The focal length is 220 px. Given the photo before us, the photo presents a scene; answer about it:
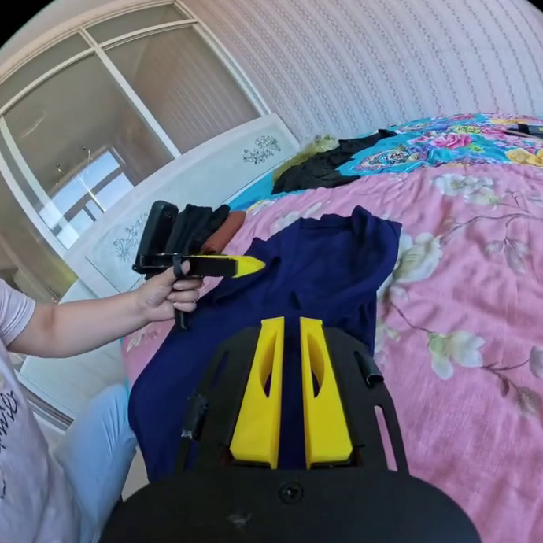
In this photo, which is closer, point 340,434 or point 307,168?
point 340,434

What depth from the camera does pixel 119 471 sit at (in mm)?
302

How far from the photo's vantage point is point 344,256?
1.133 feet

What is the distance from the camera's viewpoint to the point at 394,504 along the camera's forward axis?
1.03 inches

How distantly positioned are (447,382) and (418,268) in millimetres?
154

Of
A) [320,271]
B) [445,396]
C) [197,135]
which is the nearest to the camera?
[445,396]

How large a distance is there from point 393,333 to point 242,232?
64.0cm

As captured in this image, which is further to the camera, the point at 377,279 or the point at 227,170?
the point at 227,170

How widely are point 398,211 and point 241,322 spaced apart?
341 millimetres

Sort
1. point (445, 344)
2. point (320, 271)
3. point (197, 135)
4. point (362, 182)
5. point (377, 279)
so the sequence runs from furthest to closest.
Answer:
point (197, 135) → point (362, 182) → point (320, 271) → point (377, 279) → point (445, 344)

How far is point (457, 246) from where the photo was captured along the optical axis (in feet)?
0.744

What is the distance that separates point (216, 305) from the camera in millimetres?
431

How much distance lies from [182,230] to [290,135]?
1591 millimetres

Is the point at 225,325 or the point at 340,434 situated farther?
the point at 225,325

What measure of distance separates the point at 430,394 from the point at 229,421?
0.160 meters

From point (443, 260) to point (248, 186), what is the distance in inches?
61.21

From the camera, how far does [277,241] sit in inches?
19.57

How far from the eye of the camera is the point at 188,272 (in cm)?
29.9

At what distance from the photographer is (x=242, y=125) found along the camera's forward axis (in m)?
1.593

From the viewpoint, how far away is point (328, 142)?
1157 millimetres

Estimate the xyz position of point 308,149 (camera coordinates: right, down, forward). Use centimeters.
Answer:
(20.3, -72.0, 121.0)

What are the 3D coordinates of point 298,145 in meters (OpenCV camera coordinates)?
(0.219, -1.132, 1.845)

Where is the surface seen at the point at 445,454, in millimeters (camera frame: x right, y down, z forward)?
(122, 120, 85)
